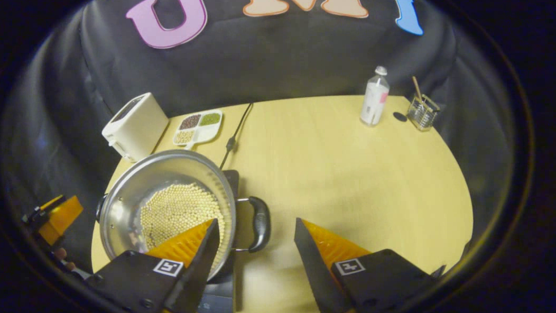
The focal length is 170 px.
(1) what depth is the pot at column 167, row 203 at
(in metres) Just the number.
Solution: 0.251
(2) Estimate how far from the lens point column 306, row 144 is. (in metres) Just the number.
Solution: 0.354
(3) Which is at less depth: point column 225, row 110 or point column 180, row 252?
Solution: point column 180, row 252
